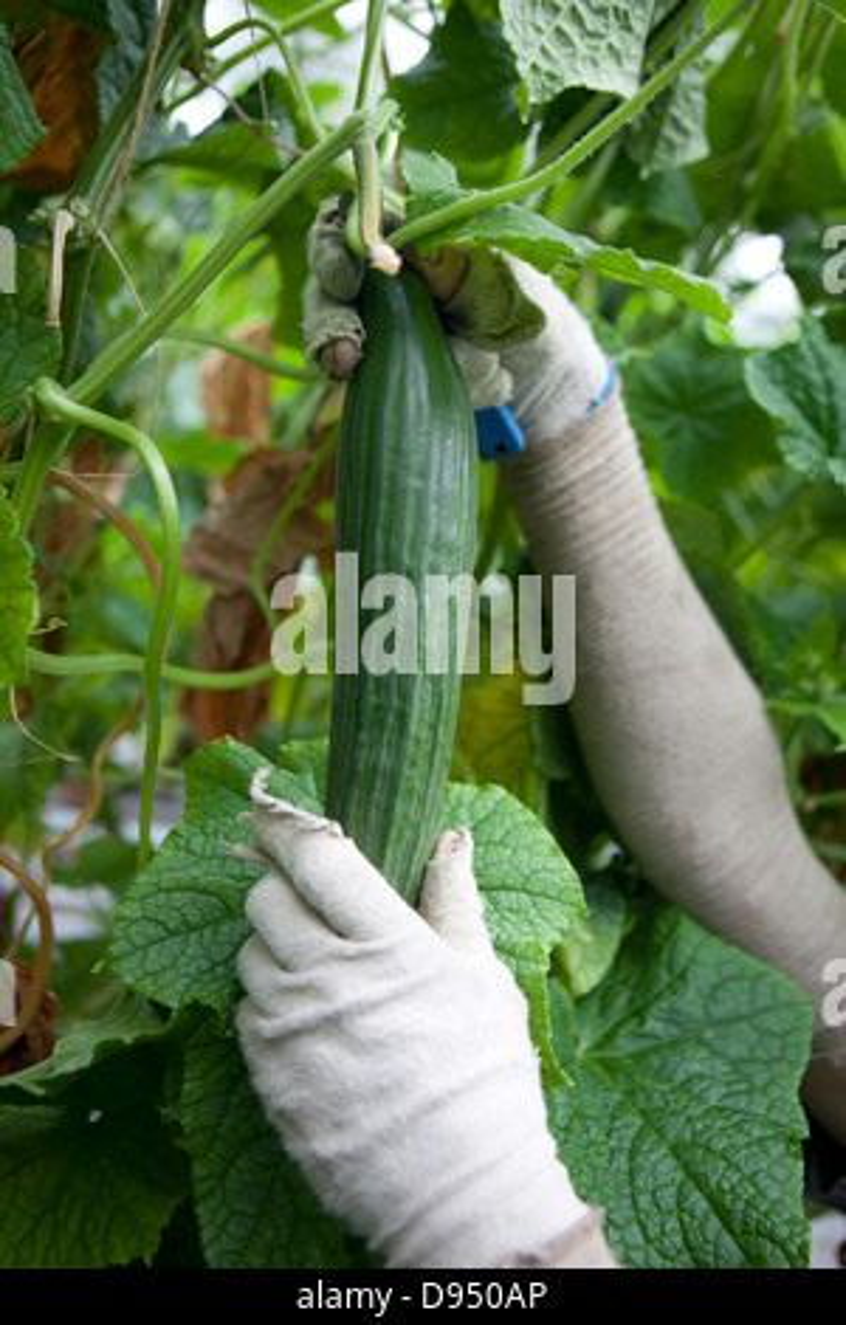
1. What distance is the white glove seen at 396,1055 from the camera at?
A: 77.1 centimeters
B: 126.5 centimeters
A
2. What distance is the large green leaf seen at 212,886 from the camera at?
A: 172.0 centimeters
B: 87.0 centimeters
B
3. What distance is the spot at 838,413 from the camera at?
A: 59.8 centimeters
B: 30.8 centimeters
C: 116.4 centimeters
C
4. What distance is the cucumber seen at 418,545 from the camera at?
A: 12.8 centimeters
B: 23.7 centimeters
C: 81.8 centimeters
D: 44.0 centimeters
C
